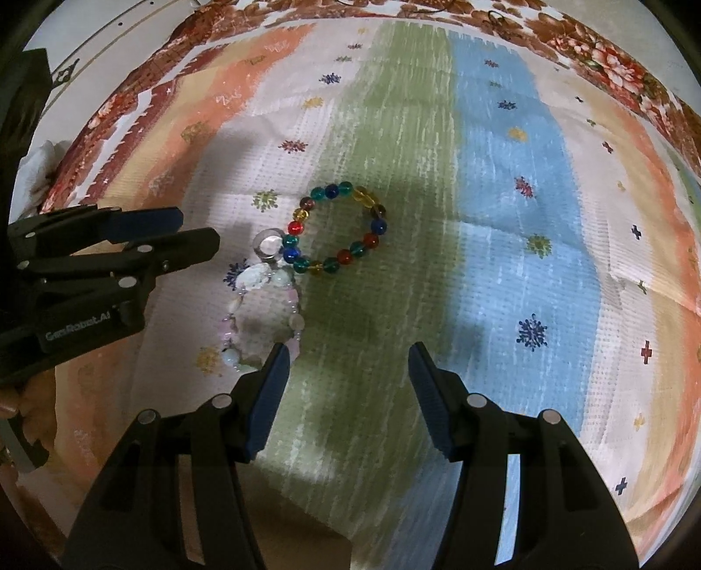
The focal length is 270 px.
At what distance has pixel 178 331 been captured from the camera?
0.155 meters

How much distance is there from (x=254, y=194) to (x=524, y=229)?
0.196 meters

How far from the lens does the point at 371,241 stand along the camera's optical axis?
16.0 cm

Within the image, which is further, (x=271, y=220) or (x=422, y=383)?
(x=271, y=220)

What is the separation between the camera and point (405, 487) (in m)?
0.116

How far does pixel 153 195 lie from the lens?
200 mm

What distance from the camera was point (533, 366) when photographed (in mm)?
129

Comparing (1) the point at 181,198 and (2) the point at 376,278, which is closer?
(2) the point at 376,278

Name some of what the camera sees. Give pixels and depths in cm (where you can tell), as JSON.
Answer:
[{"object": "pale bracelet", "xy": [262, 316]}, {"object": "striped cloth", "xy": [503, 219], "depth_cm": 16.1}, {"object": "bead bracelet", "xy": [339, 230]}, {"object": "ring", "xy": [268, 245]}]

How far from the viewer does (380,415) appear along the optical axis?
0.435 ft

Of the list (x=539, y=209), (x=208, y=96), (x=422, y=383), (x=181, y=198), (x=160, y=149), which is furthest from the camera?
(x=208, y=96)

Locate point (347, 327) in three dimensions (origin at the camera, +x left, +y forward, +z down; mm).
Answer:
(2, 150, 25)

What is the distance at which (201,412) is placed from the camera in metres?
0.067

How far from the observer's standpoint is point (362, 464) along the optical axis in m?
0.124

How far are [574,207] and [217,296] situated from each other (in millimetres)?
281

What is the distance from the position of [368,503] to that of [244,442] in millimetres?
103

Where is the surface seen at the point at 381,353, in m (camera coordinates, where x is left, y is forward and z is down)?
(-0.017, 0.143, 0.038)

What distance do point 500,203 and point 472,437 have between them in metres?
0.161
